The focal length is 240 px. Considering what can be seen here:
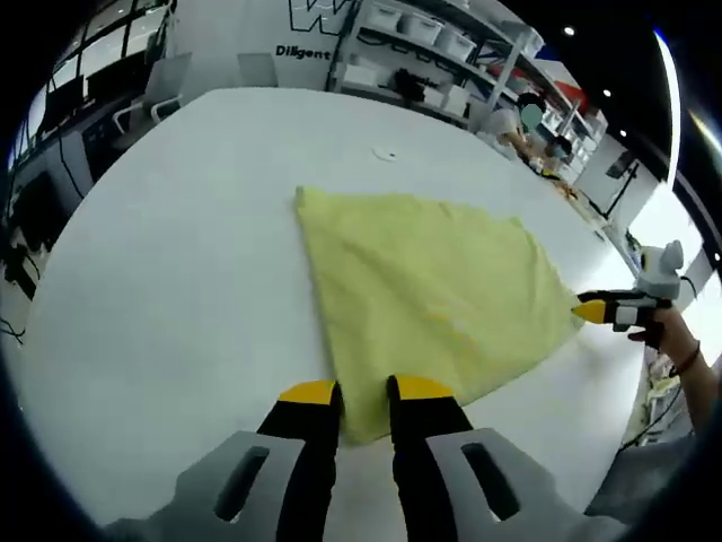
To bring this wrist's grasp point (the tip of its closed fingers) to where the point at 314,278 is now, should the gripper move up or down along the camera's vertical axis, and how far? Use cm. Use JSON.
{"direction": "up", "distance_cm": 4.6}

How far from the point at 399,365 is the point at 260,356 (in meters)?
0.085

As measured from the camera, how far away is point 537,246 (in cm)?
30.5

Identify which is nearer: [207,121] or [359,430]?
[359,430]

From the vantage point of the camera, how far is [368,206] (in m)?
0.242

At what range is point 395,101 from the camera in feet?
5.377

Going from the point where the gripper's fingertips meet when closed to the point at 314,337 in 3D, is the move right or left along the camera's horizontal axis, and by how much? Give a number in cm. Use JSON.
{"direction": "left", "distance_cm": 3.0}

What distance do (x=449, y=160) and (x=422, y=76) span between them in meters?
2.520

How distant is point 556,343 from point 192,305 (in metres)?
0.346

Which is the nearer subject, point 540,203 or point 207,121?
point 207,121

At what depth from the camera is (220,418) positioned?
0.094 metres

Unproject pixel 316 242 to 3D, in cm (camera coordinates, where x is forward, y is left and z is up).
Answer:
(18.7, 4.0, 2.3)

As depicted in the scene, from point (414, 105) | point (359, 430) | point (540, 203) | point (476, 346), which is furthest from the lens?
point (414, 105)

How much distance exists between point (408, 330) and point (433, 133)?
0.664 m

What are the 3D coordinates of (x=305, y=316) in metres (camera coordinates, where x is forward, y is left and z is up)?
(0.151, 0.040, -0.029)

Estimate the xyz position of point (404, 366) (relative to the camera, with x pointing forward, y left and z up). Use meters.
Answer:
(0.139, -0.024, -0.059)

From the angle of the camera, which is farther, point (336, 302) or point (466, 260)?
point (466, 260)

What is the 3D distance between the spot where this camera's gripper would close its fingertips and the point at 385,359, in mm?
19

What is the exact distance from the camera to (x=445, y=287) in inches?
7.56

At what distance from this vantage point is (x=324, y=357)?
0.450 ft

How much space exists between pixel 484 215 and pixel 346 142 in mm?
249

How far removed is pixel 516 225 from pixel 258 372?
0.404 meters

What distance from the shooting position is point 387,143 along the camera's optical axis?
0.409m

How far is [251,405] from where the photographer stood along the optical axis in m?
0.105

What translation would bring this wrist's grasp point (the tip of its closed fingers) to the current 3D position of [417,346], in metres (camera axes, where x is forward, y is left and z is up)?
(0.027, -0.037, 0.001)

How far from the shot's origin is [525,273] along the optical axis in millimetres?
252

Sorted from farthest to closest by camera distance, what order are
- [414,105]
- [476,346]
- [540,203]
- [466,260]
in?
[414,105], [540,203], [466,260], [476,346]
